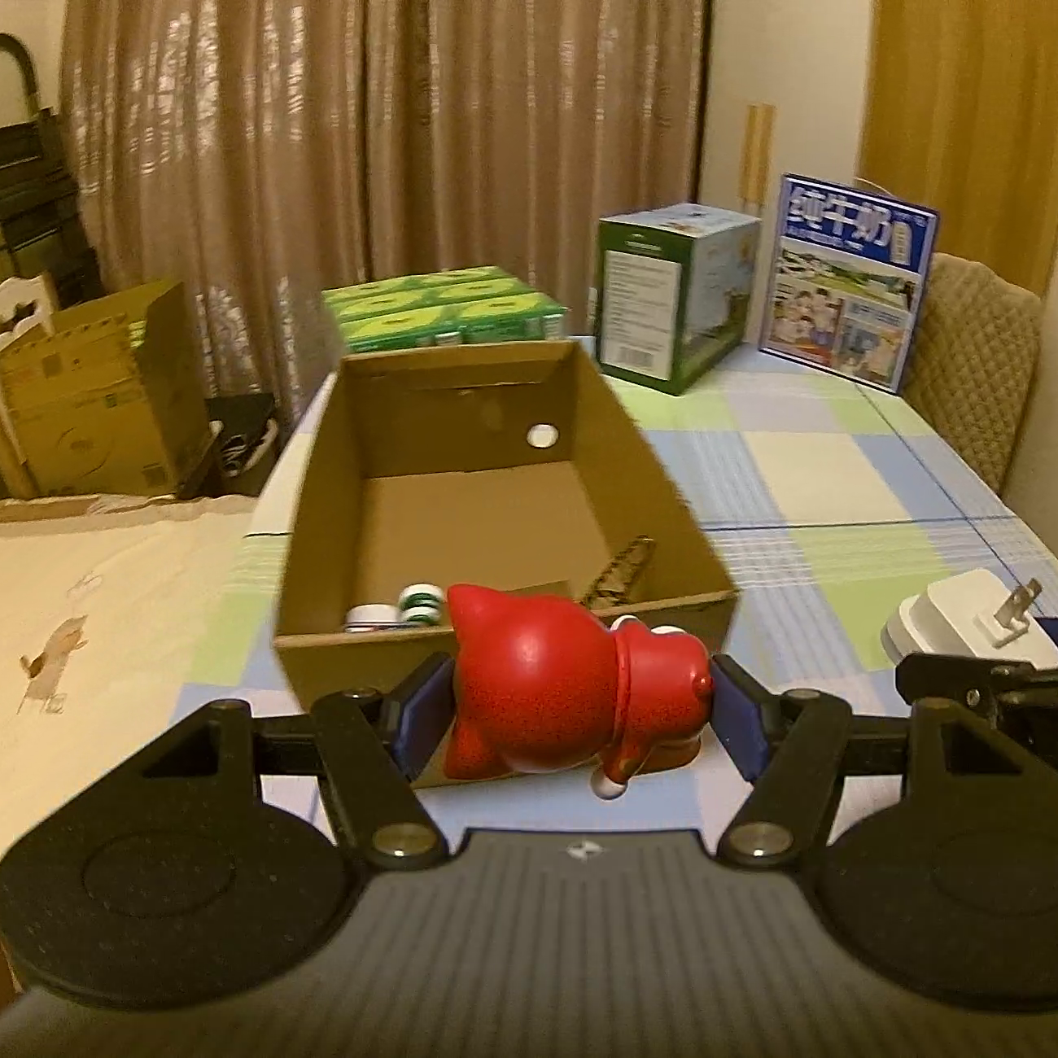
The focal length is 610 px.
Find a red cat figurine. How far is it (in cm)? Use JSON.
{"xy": [551, 688], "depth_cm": 12.7}
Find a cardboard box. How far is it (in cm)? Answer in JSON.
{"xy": [673, 284], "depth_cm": 66.2}
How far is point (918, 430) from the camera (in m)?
0.720
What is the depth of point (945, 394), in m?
0.919
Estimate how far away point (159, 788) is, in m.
0.059
